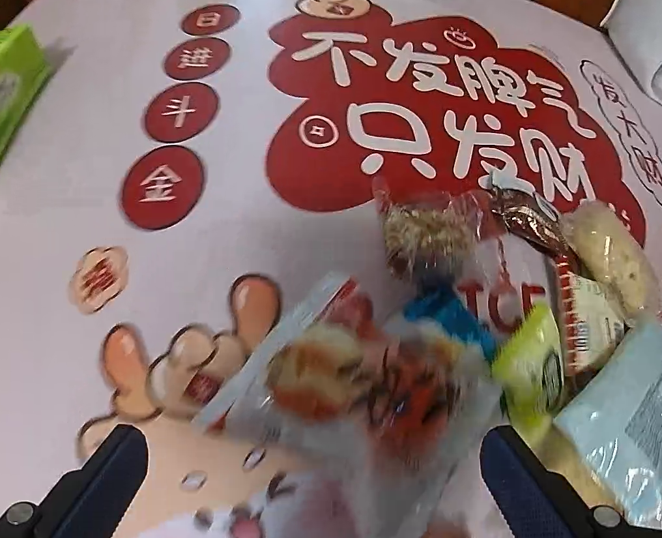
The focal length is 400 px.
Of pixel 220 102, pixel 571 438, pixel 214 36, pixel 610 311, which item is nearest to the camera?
pixel 571 438

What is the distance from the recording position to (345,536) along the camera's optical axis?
0.517ft

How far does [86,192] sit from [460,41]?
34.9cm

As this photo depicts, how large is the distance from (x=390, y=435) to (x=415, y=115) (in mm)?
227

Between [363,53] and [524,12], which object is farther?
[524,12]

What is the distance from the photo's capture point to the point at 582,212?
0.750 feet

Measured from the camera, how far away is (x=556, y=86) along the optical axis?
1.087 feet

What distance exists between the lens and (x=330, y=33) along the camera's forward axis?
0.31 metres

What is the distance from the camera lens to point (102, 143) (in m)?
0.23

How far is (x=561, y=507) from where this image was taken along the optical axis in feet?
0.21

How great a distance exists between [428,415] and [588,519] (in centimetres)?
7.6

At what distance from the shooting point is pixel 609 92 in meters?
0.36

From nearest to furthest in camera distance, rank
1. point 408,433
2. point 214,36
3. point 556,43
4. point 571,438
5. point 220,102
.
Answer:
point 408,433 → point 571,438 → point 220,102 → point 214,36 → point 556,43

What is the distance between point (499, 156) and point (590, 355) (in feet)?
0.50

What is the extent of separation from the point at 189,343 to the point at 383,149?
169 millimetres

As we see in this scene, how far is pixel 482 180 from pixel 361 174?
0.277 feet

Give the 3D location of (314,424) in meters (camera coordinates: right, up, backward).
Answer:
(-0.006, -0.054, -0.133)

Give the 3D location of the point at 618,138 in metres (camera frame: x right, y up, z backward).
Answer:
(0.293, 0.142, -0.317)

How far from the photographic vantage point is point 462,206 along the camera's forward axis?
0.24m

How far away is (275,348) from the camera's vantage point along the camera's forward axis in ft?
0.48

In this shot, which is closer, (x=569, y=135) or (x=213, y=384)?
(x=213, y=384)

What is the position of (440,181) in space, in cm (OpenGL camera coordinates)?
(7.0, 5.7, -24.9)

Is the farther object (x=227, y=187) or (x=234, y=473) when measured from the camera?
(x=227, y=187)
